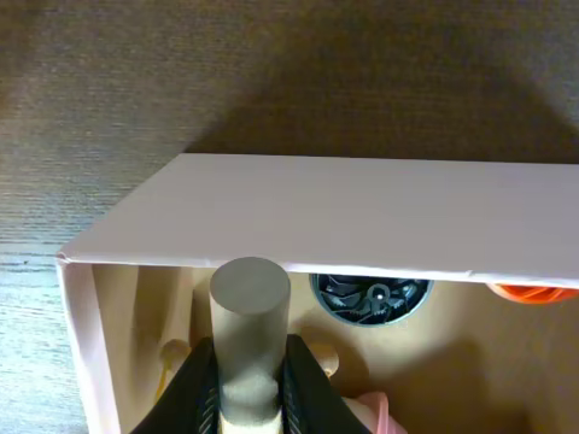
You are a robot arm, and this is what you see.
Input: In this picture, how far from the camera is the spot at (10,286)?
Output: Close to 0.208 m.
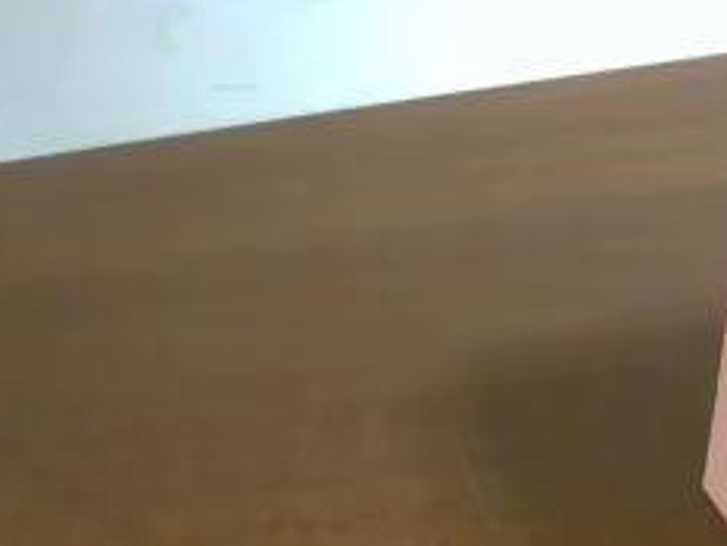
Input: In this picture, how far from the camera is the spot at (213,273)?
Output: Close to 0.484 m.
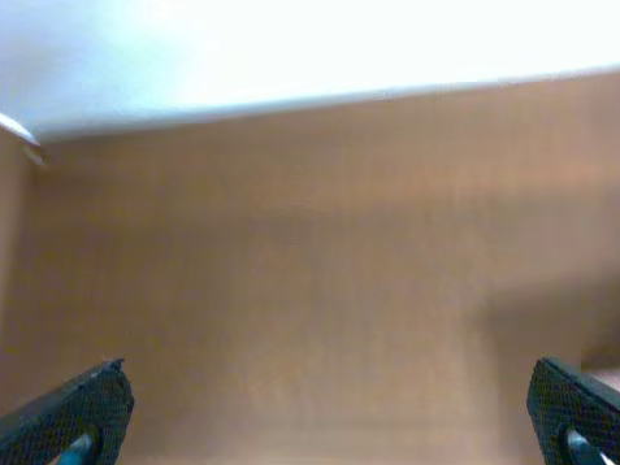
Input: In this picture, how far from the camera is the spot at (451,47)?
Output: Close to 0.448 m.
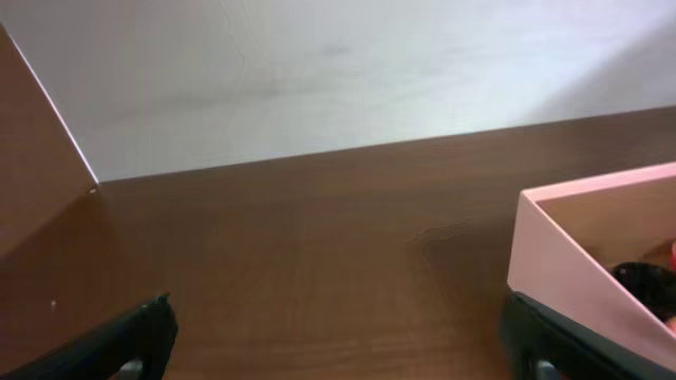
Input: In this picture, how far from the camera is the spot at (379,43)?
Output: Close to 0.542 m.
